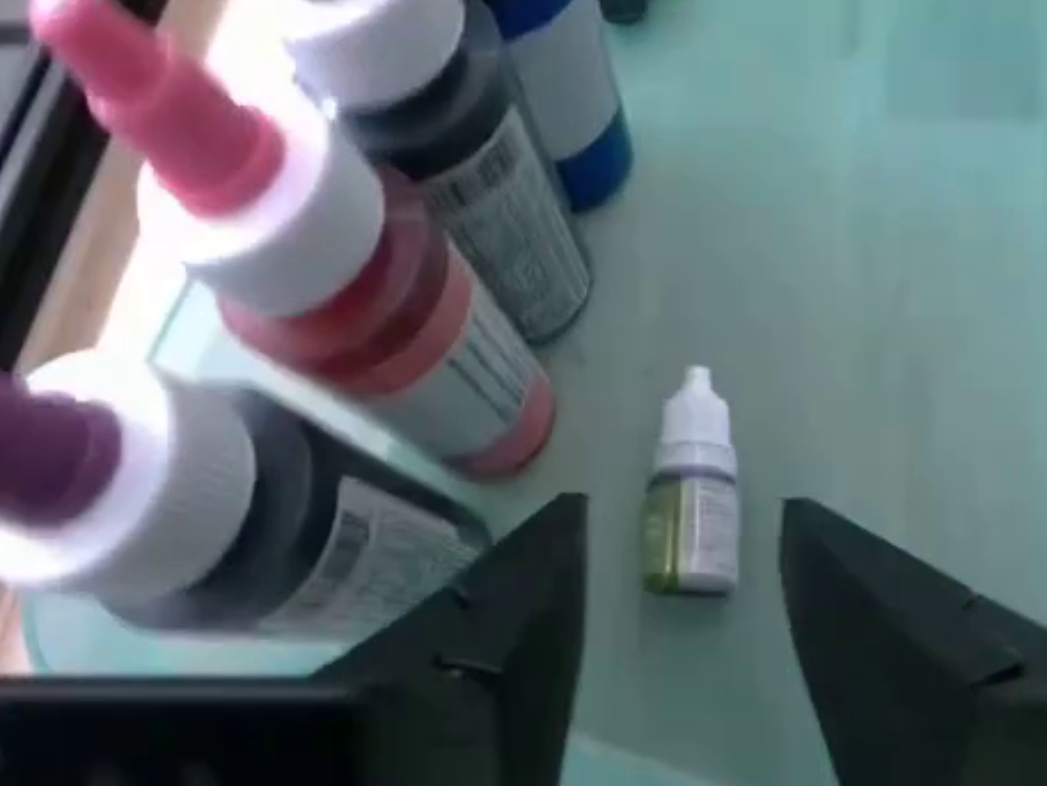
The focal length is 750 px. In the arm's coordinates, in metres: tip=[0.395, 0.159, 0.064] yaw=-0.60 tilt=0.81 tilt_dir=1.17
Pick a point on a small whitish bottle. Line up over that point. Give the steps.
Small whitish bottle: pixel (693, 496)
Spot straight below the gripper: (730, 596)
Error right in the picture: about -0.005 m
Error up in the picture: about 0.020 m
Picture right, in the arm's axes = (cos(yaw), sin(yaw)) = (cos(-0.60), sin(-0.60)) = (0.825, -0.565)
Picture up, in the arm's axes = (-sin(yaw), cos(yaw)) = (0.565, 0.825)
Move = error right * picture right + error up * picture up = -0.005 * (0.825, -0.565) + 0.020 * (0.565, 0.825) = (0.007, 0.019) m
New position = tip + move = (0.395, 0.159) + (0.007, 0.019) = (0.402, 0.178) m
Distance to move = sqrt(0.007^2 + 0.019^2) = 0.02025 m
Lined up before moving (within 0.02 m)? 0.02025 >= 0.02, so no
